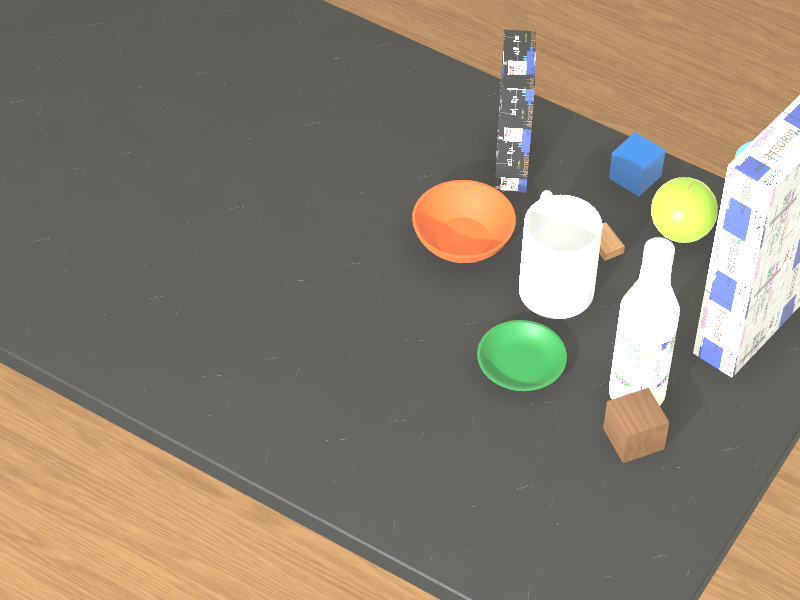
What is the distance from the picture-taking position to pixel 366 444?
2.29 metres

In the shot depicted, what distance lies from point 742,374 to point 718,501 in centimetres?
16.8

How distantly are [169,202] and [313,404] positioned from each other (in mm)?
329

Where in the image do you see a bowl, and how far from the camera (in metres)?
[463,220], 2.478 metres

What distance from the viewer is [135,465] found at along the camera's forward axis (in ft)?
11.05

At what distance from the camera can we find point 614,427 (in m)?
2.27

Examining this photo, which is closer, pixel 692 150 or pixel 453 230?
pixel 453 230

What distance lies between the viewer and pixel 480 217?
97.52 inches

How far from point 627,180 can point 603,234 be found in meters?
0.09

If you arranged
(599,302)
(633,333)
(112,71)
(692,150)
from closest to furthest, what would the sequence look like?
1. (633,333)
2. (599,302)
3. (112,71)
4. (692,150)

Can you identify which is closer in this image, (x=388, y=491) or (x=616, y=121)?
(x=388, y=491)

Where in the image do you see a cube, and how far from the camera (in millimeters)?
[635, 425], 2247 millimeters

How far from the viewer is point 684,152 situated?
379.2cm

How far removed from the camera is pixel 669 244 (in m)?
2.16

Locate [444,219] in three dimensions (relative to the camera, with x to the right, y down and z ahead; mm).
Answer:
(50, -90, 2476)

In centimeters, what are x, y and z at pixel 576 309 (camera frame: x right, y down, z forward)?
(19.1, 1.0, 239.0)

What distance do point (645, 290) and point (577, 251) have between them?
14.5 centimetres

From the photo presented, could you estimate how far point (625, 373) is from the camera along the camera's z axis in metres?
2.27

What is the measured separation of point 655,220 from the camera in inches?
96.17
